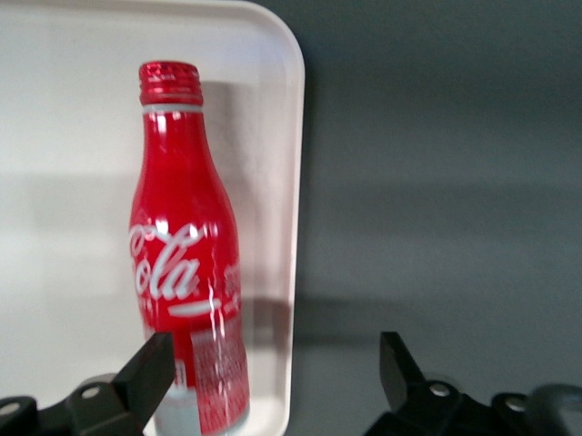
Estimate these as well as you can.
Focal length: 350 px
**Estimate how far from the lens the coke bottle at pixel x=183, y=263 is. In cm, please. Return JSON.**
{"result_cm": 14.4}

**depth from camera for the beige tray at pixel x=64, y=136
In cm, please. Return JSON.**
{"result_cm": 19.3}

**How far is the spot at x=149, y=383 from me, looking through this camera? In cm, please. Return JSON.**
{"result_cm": 11.7}

